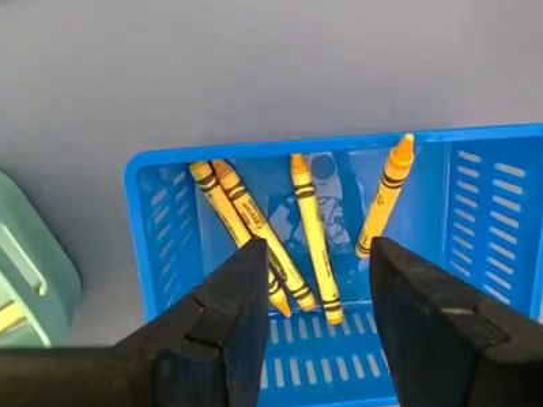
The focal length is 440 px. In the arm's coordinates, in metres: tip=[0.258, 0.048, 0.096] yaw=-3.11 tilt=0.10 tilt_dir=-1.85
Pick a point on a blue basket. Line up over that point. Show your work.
Blue basket: pixel (512, 169)
Where the gripper would land: (298, 179)
Offset right in the image ≈ 0.081 m
Offset up in the image ≈ 0.009 m
Image right, in the arm's axes = (cos(yaw), sin(yaw)) = (cos(-3.11), sin(-3.11)) = (-1.000, -0.032)
Image up, in the arm's axes = (-sin(yaw), cos(yaw)) = (0.032, -1.000)
Move = offset right · image right + offset up · image up = 0.081 · (-1.000, -0.032) + 0.009 · (0.032, -1.000) = (-0.081, -0.012) m
Goal = tip + move = (0.258, 0.048) + (-0.081, -0.012) = (0.177, 0.036) m
Length of the move = √((-0.081)² + (-0.012)²) = 0.082 m
Already lined up (within 0.02 m)? 0.082 ≥ 0.02, so no
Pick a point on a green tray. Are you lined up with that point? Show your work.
Green tray: pixel (6, 230)
Where the gripper would land: (298, 179)
Offset right in the image ≈ -0.113 m
Offset up in the image ≈ -0.011 m
Image right, in the arm's axes = (cos(yaw), sin(yaw)) = (cos(-3.11), sin(-3.11)) = (-1.000, -0.032)
Image up, in the arm's axes = (-sin(yaw), cos(yaw)) = (0.032, -1.000)
Move = offset right · image right + offset up · image up = -0.113 · (-1.000, -0.032) + (-0.011) · (0.032, -1.000) = (0.113, 0.015) m
Goal = tip + move = (0.258, 0.048) + (0.113, 0.015) = (0.371, 0.063) m
Length of the move = √(0.113² + 0.015²) = 0.114 m
Lined up (within 0.02 m)? 0.114 ≥ 0.02, so no
